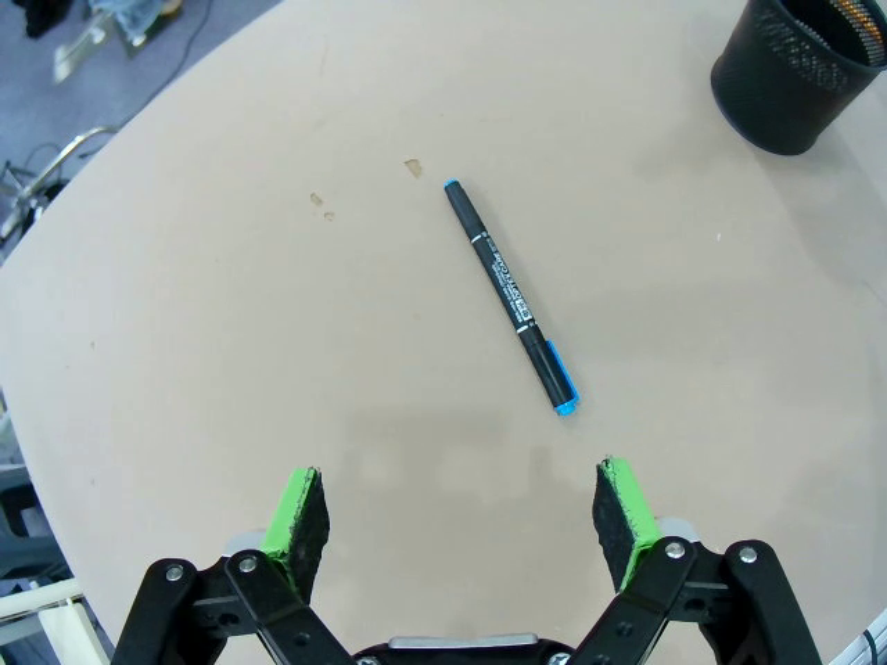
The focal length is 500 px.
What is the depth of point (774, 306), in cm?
22.8
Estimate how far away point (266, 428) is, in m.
0.262
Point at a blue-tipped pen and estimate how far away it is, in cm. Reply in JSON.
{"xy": [509, 294], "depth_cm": 24.1}
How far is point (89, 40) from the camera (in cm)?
151.1
